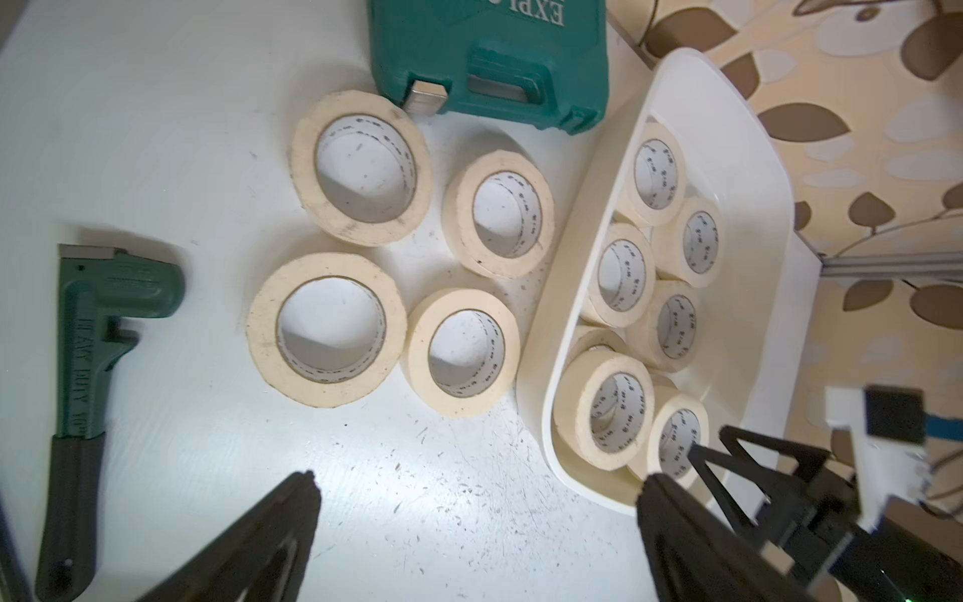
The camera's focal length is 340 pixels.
- What two moves in the plane normal to the approach direction would put the TCP in line with the teal tool case at (516, 59)?
- Right by 0.035 m / up by 0.134 m
- The distance from the gripper fingertips to the art tape roll at (319, 385) is what?
- 0.210 m
- Estimate how much forward motion is left before the fingertips come level with the teal tool case at (516, 59).
- 0.314 m
